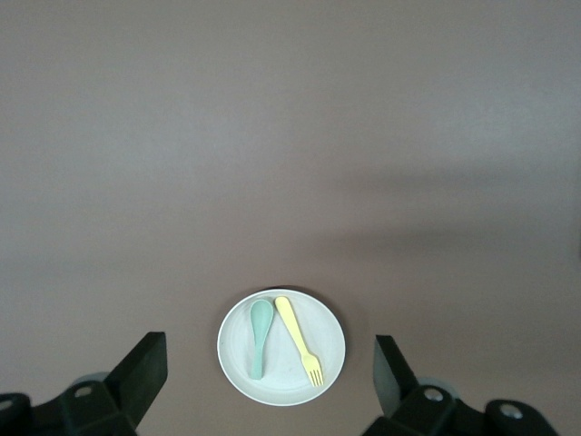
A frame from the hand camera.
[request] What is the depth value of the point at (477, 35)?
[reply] ~48 centimeters
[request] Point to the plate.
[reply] (327, 336)
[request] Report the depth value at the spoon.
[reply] ~55 centimeters
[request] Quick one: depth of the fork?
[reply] ~56 centimeters
